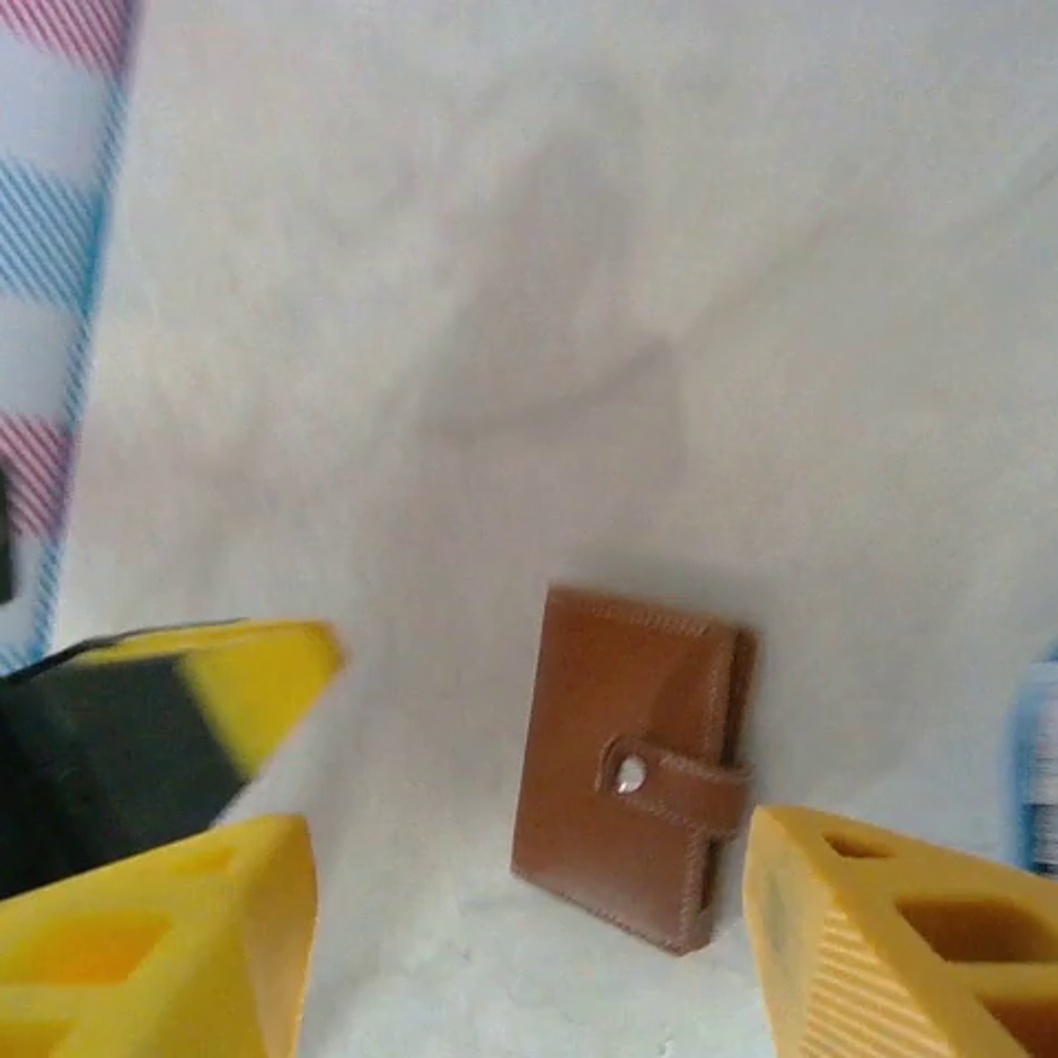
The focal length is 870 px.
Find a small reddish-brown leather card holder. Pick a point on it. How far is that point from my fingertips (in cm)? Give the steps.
Where the fingertips would meet: at (528, 858), depth ≈ 9.3 cm
Small reddish-brown leather card holder: at (635, 783), depth ≈ 27.2 cm
Ahead = object depth - fingertip depth = 27.2 - 9.3 = 17.9 cm
Right of the fingertips ≈ 3.7 cm
Down from the fingertips ≈ 4.4 cm
Distance = sqrt(ahead^2 + right^2 + down^2) = sqrt(17.9^2 + 3.7^2 + 4.4^2) = 18.8 cm
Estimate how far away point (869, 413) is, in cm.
25.2
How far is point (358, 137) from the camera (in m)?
0.42
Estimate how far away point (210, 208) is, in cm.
50.4
